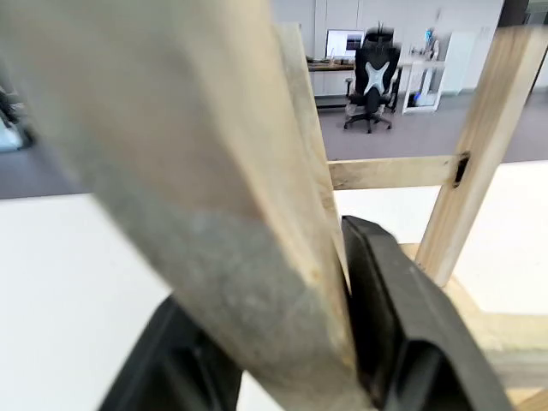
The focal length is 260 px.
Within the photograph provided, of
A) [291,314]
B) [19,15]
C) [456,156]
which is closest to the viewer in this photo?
[19,15]

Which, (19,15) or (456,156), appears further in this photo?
(456,156)

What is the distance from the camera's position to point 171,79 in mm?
38

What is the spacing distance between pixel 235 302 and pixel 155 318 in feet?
0.073

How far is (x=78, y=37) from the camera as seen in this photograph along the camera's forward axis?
0.035 metres

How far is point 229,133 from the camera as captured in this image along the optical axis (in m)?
0.043

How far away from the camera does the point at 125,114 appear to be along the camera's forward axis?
4.0 centimetres

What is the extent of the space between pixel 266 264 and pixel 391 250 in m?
0.034

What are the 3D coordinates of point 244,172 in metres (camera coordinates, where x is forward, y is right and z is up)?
(0.045, -0.007, 0.008)

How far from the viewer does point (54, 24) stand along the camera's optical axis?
0.113 ft

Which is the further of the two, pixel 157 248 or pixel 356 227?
pixel 356 227

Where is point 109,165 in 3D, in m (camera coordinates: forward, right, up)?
(0.042, -0.029, 0.009)

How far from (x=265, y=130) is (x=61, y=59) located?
3.2 centimetres

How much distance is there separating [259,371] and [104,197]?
0.052 metres

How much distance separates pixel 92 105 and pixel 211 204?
2.2cm

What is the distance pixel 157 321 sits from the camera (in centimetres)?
6.1

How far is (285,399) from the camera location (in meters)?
0.068

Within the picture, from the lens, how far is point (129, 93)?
0.038m

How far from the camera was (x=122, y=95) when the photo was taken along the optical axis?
0.126 feet

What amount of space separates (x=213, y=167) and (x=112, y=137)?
0.052 ft

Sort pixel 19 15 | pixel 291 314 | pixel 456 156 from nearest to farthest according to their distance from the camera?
pixel 19 15 → pixel 291 314 → pixel 456 156

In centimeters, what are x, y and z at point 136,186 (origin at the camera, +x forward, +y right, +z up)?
(4.4, -2.5, 0.6)

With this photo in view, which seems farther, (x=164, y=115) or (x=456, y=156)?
(x=456, y=156)
